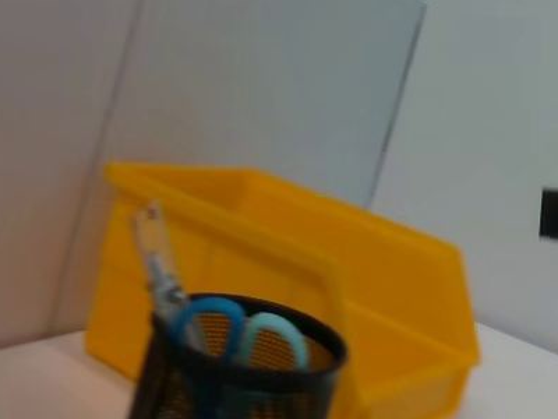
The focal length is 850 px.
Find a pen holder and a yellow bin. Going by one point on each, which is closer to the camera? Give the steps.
Pen holder: at (194, 386), depth ~ 31.8 cm
Yellow bin: at (253, 233), depth ~ 47.0 cm
Depths: 31.8 < 47.0
Closer: pen holder
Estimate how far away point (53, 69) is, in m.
0.503
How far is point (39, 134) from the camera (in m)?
0.506
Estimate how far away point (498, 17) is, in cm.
88.7
